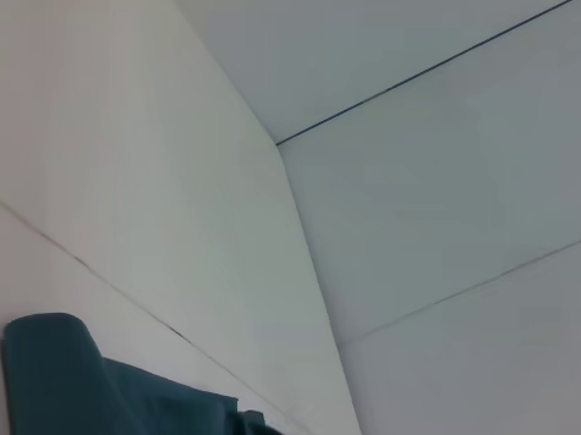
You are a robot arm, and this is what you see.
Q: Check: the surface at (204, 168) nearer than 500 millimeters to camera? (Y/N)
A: N
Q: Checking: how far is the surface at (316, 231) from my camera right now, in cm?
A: 113.5 centimeters.
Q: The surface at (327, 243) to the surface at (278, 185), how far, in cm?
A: 11.6 centimeters
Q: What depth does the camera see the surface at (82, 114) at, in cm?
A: 56.6 centimeters or so.
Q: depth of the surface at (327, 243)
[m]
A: 1.115 meters, roughly.
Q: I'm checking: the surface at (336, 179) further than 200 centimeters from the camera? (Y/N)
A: N
